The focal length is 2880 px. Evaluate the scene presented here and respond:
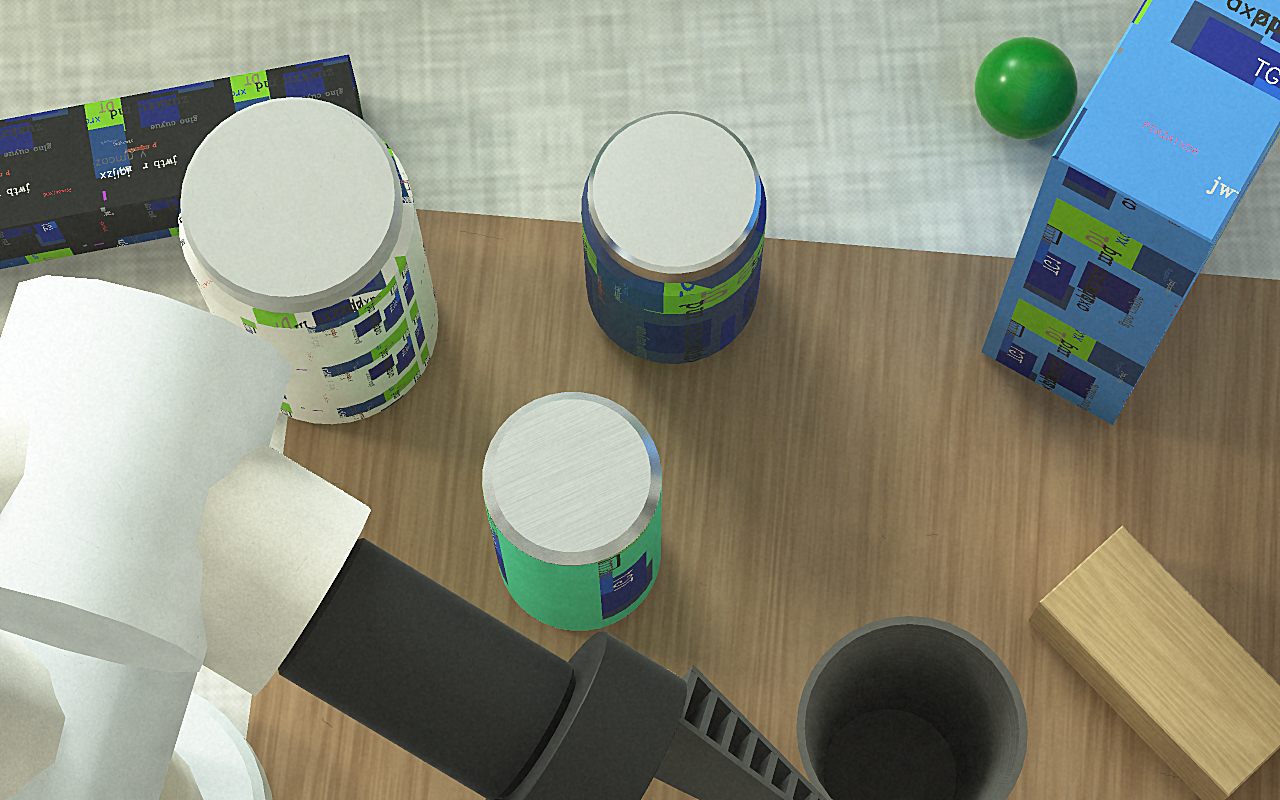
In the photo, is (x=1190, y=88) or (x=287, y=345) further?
(x=287, y=345)

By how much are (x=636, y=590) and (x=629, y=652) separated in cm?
26.9

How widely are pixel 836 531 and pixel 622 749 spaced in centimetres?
35.2

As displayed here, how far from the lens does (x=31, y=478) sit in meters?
0.81

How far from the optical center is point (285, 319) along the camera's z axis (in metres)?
1.06

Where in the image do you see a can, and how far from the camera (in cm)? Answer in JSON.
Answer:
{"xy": [575, 509], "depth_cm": 105.1}

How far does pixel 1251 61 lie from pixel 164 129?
0.45 metres

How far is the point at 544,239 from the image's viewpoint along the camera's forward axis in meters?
1.21

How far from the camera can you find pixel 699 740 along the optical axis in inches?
34.96

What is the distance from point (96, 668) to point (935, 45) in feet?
1.60

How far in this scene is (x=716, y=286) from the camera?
110.6cm

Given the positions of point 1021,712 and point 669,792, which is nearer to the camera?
point 1021,712

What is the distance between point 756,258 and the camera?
1123mm

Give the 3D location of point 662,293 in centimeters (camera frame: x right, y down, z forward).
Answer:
(0.9, -4.1, 110.4)

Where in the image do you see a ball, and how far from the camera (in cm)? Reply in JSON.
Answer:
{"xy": [1026, 88], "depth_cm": 118.5}

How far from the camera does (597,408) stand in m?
1.06

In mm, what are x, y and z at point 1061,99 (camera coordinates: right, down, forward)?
(174, -124, 1190)

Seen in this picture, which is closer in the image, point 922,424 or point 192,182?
point 192,182

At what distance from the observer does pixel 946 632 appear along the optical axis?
1055mm
